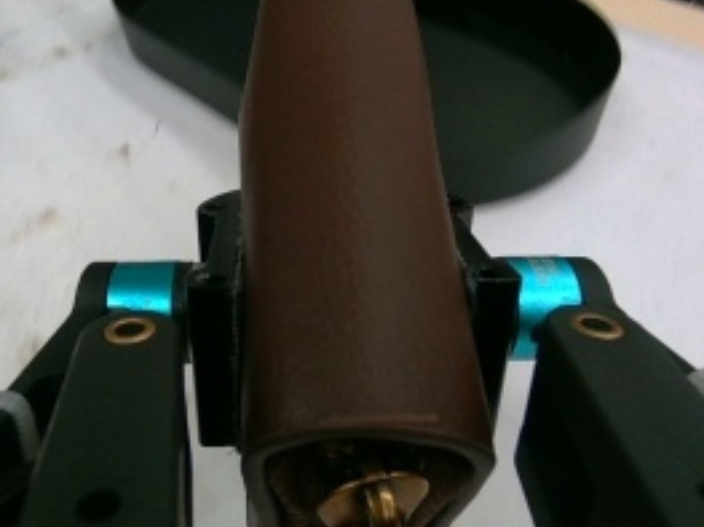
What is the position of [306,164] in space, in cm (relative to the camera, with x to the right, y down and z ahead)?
(-0.7, -1.5, 9.0)

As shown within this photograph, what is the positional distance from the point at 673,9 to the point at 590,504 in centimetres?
34.7

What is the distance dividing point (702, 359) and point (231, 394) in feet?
0.565

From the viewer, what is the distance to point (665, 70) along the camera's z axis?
0.301 meters

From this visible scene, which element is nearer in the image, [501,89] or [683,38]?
[501,89]

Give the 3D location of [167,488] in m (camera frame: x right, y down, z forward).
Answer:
(-0.017, 0.020, 0.051)

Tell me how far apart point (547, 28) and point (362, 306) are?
27.1cm

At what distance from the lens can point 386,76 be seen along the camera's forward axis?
0.102 metres

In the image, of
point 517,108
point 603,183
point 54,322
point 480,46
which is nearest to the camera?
point 54,322

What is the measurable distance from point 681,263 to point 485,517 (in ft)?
0.404

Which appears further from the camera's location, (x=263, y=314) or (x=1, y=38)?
(x=1, y=38)

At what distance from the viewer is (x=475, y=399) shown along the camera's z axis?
77mm

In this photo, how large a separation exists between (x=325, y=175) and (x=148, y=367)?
1.54 inches

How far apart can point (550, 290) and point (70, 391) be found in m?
0.071

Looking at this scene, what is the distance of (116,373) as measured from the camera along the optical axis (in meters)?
0.066

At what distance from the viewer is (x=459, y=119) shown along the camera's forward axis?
27.6 cm

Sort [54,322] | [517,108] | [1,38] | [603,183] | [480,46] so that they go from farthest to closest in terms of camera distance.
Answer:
[1,38] → [480,46] → [517,108] → [603,183] → [54,322]

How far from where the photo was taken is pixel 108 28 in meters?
0.358

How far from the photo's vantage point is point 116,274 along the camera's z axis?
0.294ft

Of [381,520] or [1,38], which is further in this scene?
[1,38]

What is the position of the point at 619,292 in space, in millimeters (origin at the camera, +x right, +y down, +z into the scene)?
(93, 11, 217)

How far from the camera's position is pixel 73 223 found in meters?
0.247

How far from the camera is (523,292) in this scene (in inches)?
3.71
